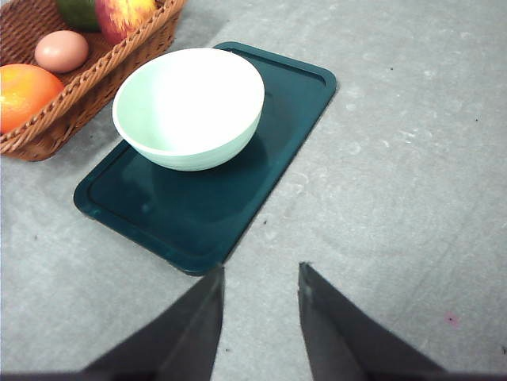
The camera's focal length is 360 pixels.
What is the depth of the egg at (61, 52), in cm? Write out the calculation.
Physical span ≈ 4.6 cm
Endpoints: (61, 30), (61, 72)
Span in the image = 72 - 30 = 42 px
Depth = focal length * physical span / span in the image = 360 * 4.6 / 42 = 39.4 cm
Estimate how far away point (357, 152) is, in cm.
34.7
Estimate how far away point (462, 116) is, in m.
0.363
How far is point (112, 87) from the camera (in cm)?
39.5
